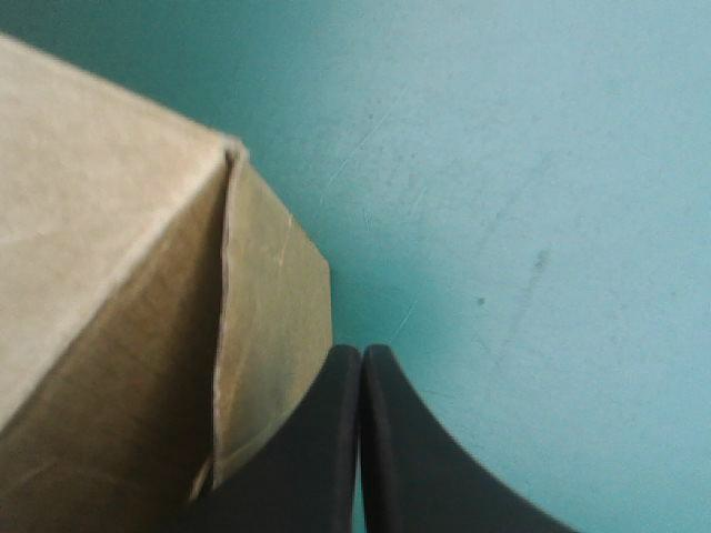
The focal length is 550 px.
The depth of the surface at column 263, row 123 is 30.1 centimeters.
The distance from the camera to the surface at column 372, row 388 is 9.9 centimeters.
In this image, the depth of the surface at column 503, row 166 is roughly 29.1 centimeters.
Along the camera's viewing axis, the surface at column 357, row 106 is 29.7 centimeters out.
